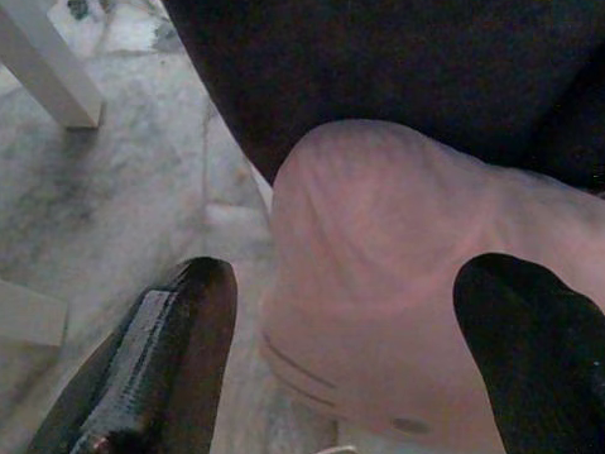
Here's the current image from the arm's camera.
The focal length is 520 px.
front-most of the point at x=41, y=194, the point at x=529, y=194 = point at x=529, y=194
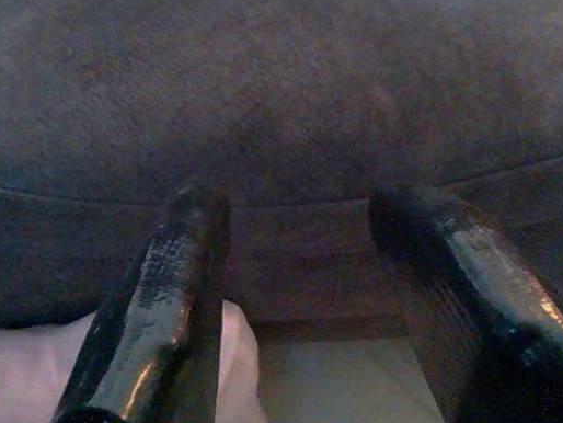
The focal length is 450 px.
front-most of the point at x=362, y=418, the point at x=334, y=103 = point at x=334, y=103
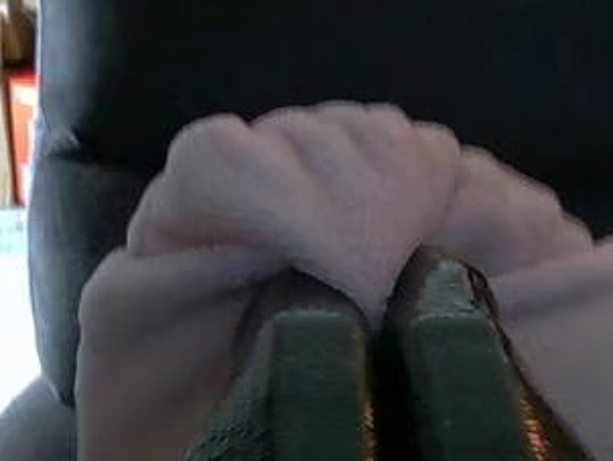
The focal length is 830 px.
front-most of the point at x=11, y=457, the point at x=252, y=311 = point at x=252, y=311
